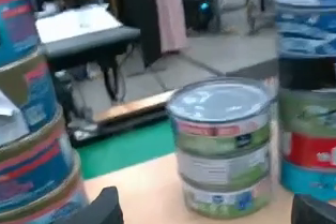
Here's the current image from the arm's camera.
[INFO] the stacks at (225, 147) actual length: 0.121 m
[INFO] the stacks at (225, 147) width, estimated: 0.075 m
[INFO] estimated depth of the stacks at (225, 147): 0.260 m
